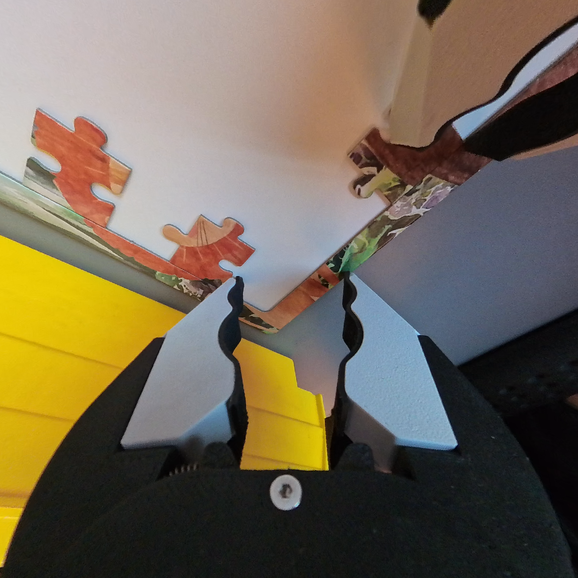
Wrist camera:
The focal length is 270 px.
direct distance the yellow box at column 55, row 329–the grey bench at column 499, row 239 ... 22 centimetres
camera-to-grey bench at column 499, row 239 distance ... 15 centimetres
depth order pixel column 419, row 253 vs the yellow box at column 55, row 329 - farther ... pixel column 419, row 253
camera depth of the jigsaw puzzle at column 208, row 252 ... 14 centimetres
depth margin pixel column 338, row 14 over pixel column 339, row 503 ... 4 centimetres
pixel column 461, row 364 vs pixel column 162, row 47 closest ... pixel column 162, row 47
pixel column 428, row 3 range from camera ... 5 centimetres
